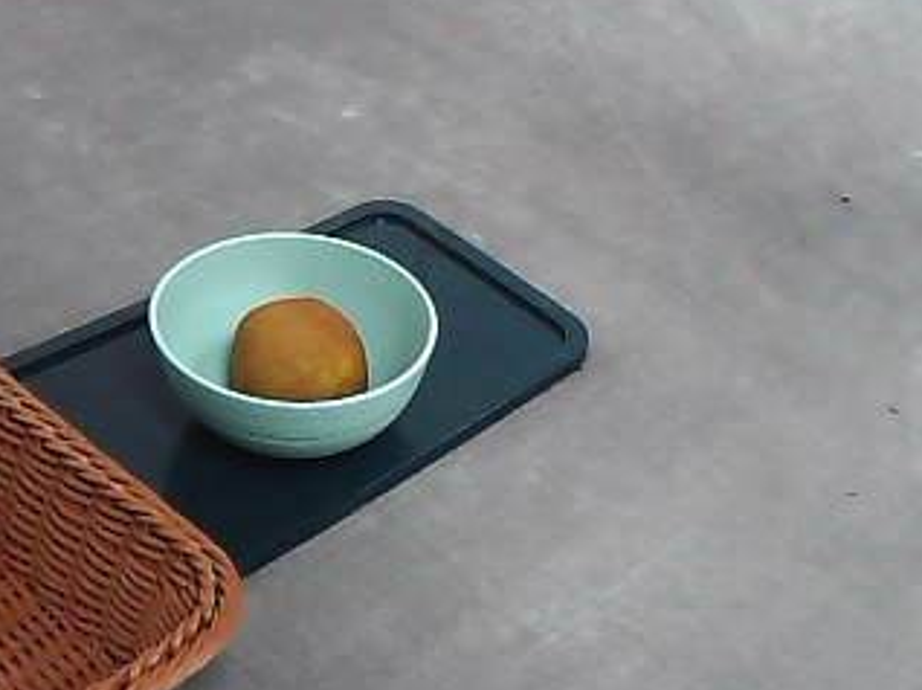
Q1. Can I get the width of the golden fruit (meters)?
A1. About 0.056 m.

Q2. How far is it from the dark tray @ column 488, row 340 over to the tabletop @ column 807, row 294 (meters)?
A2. I get 0.195 m.

